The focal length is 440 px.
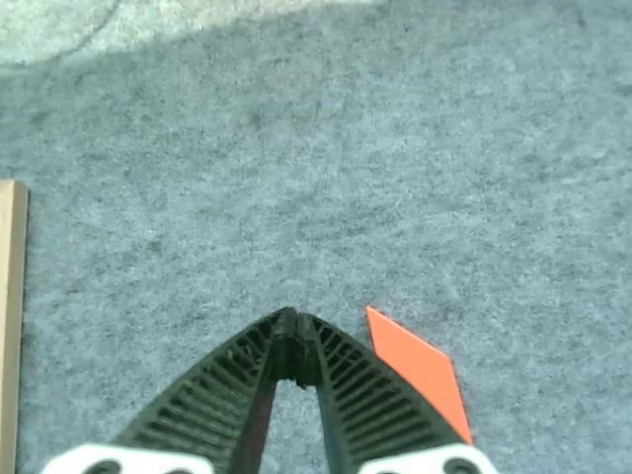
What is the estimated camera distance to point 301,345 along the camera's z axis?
114 millimetres

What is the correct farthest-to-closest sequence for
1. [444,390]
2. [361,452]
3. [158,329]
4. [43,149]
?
[43,149] → [158,329] → [444,390] → [361,452]

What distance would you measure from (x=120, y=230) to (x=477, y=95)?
163 mm

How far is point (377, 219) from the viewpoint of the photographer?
182mm

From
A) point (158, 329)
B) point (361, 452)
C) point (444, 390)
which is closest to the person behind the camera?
point (361, 452)

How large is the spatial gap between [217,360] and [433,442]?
5.0 centimetres

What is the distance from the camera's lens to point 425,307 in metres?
0.171

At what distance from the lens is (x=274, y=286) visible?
0.582 feet

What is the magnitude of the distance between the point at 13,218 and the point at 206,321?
9.2 cm

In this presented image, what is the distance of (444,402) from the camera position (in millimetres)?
154

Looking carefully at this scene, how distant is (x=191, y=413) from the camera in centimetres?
8.8

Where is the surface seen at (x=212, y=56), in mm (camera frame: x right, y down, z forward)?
(-54, -84, 208)

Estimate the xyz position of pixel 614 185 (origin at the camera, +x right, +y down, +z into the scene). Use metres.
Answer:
(0.115, -0.021, 0.179)

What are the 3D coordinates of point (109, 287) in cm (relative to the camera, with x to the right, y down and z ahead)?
(-8.9, 2.1, 18.2)

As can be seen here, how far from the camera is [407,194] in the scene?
18.4cm

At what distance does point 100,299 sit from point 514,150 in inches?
7.11

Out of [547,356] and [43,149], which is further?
[43,149]

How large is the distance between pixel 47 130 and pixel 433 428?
0.207 m

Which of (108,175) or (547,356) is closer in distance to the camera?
(547,356)

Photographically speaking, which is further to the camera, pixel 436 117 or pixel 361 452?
pixel 436 117

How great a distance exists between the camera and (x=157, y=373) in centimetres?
17.1

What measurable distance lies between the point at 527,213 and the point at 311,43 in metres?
0.122

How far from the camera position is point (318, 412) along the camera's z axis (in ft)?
0.537
